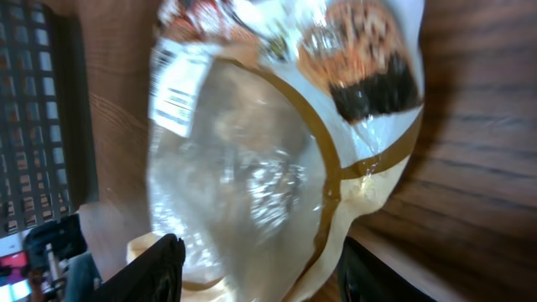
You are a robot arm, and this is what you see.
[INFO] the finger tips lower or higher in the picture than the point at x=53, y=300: higher
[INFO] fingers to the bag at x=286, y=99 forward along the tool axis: 43 mm
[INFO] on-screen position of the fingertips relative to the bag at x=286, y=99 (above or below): below
